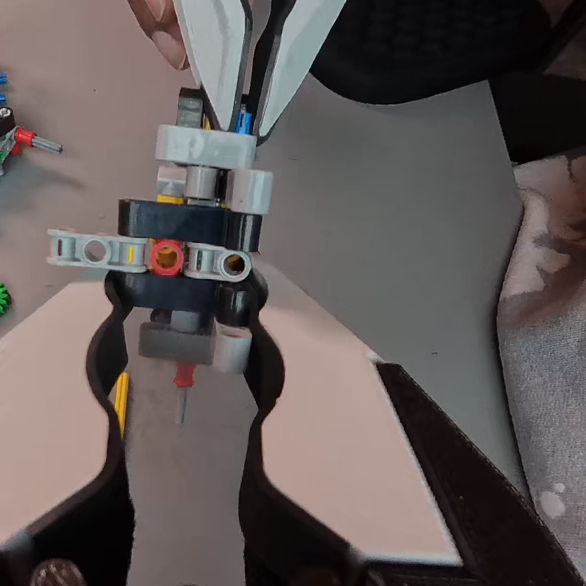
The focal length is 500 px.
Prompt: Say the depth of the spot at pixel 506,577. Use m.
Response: 0.067 m.

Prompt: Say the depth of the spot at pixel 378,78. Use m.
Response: 0.308 m.

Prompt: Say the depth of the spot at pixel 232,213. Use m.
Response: 0.110 m.

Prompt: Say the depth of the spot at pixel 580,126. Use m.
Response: 0.420 m.

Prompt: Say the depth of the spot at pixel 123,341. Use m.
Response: 0.102 m.

